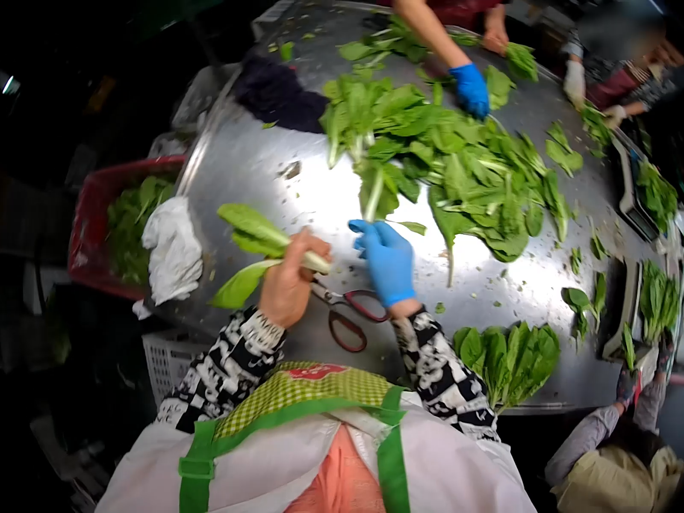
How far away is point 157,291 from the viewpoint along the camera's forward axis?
1.463 feet

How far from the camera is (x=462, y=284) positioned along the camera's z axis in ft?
1.609

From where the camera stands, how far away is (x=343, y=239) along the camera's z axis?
50.4cm

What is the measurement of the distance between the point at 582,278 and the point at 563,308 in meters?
0.118

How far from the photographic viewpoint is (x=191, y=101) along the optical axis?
114.0 cm

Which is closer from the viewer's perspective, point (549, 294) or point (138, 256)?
point (549, 294)

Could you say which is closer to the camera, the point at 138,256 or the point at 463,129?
the point at 463,129

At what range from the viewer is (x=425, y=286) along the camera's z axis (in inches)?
19.36

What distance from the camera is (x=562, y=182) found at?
0.515 meters

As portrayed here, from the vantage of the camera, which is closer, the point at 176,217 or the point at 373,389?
the point at 373,389

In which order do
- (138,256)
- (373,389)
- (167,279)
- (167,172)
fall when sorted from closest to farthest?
(373,389) < (167,279) < (167,172) < (138,256)

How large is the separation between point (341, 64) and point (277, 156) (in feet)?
1.023

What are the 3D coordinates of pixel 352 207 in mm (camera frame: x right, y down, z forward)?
(21, -96, 511)

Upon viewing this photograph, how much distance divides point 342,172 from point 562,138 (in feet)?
2.266

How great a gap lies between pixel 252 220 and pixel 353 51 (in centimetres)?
56.7

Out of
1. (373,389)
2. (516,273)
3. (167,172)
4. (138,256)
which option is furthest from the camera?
(138,256)

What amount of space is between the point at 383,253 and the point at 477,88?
0.482 m

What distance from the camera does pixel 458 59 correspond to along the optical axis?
42.7 cm

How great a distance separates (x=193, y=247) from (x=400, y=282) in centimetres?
41.9

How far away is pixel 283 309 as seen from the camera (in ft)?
1.001

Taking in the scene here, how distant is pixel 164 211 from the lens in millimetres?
472

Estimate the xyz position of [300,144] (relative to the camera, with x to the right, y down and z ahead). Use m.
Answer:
(-0.092, -0.245, 0.535)

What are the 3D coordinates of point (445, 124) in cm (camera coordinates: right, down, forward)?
(21.7, -28.1, 47.4)
